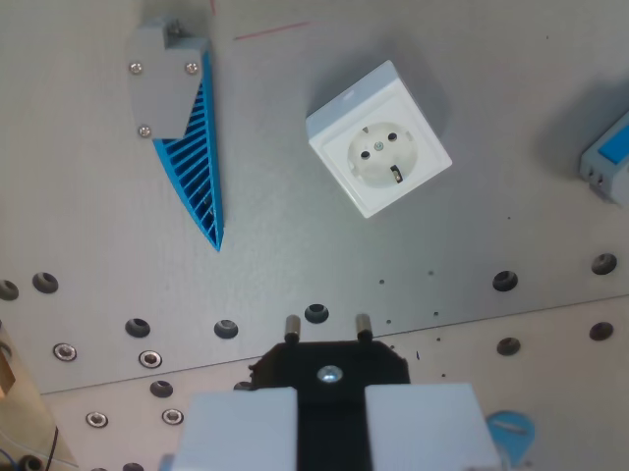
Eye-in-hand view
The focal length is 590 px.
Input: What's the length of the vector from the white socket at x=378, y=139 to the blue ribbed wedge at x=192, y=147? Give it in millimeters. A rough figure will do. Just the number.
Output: 110
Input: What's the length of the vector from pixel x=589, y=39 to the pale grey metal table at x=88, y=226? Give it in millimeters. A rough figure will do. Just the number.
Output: 339
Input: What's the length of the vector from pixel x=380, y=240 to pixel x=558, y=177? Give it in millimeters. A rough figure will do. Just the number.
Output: 125
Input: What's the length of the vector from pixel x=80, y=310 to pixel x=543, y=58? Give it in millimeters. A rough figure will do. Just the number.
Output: 356
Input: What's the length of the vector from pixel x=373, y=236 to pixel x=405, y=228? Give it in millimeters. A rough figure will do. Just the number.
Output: 22
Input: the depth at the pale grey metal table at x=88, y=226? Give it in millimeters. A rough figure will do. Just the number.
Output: 406
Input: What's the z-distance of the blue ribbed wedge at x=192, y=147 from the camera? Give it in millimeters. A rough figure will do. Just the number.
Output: 353
